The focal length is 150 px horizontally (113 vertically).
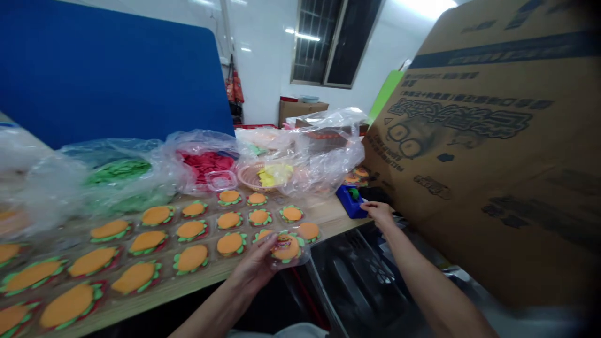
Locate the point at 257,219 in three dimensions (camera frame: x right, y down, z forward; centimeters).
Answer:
(-12.6, 23.1, 50.9)

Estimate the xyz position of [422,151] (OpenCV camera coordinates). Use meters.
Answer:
(0.595, -0.108, 0.676)

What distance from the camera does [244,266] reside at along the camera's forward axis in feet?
0.875

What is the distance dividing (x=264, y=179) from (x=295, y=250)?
1.715ft

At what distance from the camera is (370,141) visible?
0.961 meters

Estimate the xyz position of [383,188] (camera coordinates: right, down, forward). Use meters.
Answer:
(0.496, 0.142, 0.812)

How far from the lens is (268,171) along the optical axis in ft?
2.432

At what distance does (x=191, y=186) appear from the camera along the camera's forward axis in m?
0.610

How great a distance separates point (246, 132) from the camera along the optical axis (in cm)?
129.1

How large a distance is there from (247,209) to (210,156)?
60.6 cm

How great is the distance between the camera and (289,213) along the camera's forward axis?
539 mm

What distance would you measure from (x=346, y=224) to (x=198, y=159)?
3.030ft

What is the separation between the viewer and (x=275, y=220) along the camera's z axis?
51.8cm

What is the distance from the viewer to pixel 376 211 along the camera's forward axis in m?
0.492

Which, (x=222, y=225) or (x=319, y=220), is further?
(x=319, y=220)

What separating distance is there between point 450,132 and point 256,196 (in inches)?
33.83

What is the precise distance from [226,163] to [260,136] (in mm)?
514

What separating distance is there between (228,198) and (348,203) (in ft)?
1.634

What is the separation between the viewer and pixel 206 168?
82.4 cm
